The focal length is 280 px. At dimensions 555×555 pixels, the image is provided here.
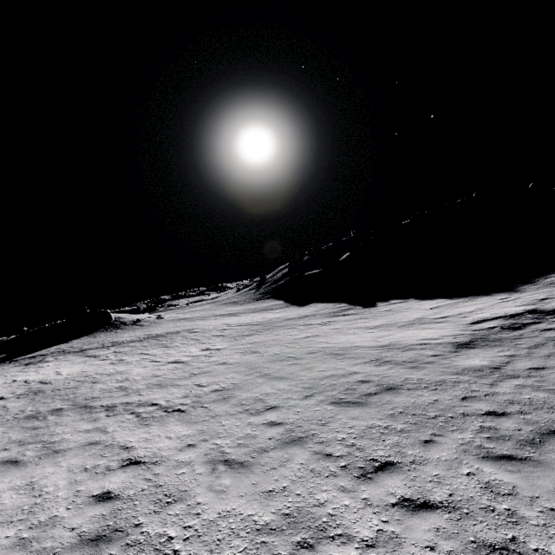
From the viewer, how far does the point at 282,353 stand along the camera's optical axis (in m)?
16.3

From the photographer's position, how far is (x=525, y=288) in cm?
2231

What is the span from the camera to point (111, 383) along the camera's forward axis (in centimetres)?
1430

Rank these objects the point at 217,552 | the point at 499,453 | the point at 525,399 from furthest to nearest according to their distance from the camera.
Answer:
the point at 525,399 > the point at 499,453 > the point at 217,552

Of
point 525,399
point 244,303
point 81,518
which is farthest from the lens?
point 244,303

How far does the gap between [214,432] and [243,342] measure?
13109 millimetres

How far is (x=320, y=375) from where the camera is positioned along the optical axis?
1170 cm

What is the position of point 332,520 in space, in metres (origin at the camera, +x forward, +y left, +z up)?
(4.61, -0.91, -4.04)

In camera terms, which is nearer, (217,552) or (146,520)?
(217,552)

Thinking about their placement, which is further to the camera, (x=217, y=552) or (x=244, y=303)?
(x=244, y=303)

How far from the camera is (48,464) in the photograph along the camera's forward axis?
711 cm

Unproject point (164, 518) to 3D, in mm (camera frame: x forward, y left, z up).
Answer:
(4969, 2026, -4309)

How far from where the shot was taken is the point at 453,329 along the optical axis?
16.7m

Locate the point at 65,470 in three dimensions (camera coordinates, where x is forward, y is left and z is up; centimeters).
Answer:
(674, 515, -469)

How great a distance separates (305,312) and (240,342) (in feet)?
51.8

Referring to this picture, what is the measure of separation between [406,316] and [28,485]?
22800mm

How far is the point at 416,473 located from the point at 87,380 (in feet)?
55.8

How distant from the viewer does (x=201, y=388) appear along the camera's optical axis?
11.9 meters

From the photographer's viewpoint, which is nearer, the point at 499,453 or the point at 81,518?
the point at 81,518

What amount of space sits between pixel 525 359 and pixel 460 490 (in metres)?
8.40

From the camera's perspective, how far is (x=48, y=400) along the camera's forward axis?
12.8m

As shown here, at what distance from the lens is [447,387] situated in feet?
29.9

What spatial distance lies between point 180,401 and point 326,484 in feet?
23.1
